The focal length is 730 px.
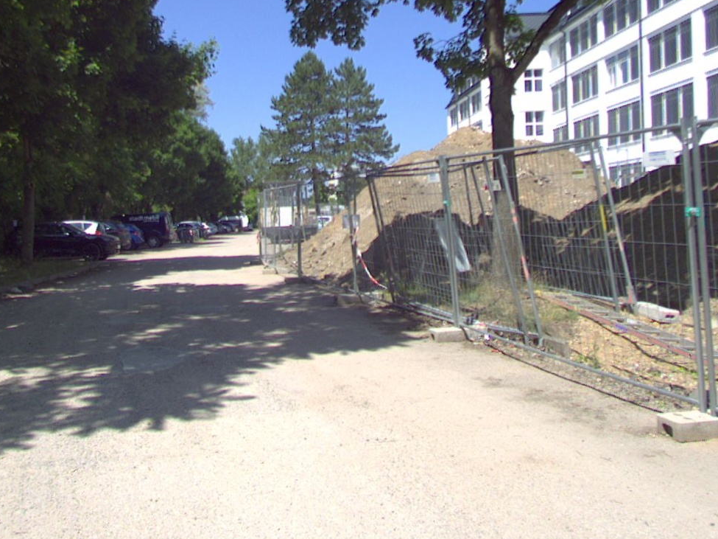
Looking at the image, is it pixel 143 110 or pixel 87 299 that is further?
pixel 143 110

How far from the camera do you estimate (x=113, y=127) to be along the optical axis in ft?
73.6

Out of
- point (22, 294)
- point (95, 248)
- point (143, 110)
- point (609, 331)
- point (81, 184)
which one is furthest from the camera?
point (81, 184)

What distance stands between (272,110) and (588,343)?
69.2m

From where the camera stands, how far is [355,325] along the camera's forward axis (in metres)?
9.58

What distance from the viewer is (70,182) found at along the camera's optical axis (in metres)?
32.8

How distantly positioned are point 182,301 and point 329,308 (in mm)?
2885

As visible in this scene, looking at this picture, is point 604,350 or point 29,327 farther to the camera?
point 29,327

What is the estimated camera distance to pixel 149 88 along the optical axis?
19.4 m

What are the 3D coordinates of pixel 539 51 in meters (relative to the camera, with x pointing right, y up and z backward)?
(2.31, 2.75, -9.76)

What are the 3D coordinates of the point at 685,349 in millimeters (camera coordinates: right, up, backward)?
(2858, -676, -7015)

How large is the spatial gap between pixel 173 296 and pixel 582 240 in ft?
23.8

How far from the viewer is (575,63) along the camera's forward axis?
6346 centimetres

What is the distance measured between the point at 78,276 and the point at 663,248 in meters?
14.0

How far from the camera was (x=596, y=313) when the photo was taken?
327 inches

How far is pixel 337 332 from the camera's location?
908 centimetres

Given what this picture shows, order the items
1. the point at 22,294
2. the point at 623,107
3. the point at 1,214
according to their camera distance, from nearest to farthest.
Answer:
1. the point at 22,294
2. the point at 1,214
3. the point at 623,107

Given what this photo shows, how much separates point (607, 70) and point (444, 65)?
4893 centimetres

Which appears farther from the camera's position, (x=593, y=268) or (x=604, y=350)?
(x=593, y=268)

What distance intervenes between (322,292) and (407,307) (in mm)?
3903

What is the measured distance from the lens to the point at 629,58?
2168 inches

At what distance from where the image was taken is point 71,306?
12092mm

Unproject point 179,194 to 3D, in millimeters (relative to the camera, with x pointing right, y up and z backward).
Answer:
(-15073, 6065, -59898)
